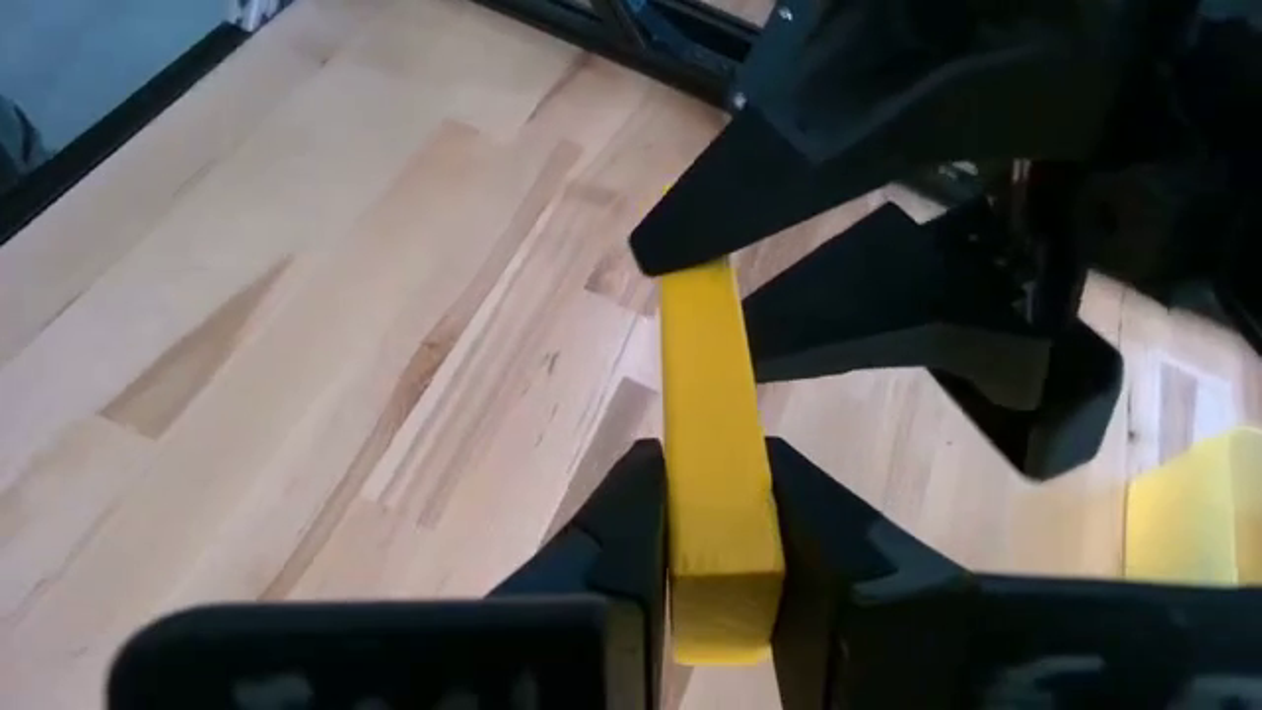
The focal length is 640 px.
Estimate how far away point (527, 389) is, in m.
0.34
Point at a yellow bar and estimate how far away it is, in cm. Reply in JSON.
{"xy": [720, 503], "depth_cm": 8.6}
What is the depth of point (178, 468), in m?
0.29
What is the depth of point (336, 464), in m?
0.31
